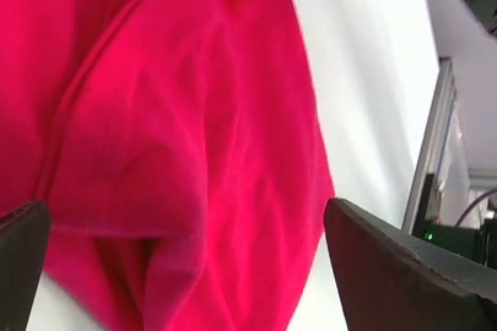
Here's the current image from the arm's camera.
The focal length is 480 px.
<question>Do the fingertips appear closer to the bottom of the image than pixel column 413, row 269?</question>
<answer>no</answer>
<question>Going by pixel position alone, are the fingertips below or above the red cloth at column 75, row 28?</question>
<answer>below</answer>
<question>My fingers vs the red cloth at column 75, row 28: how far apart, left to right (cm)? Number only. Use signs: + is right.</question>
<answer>-3.9</answer>
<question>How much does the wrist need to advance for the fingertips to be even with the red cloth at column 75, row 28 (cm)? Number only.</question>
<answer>6.5</answer>
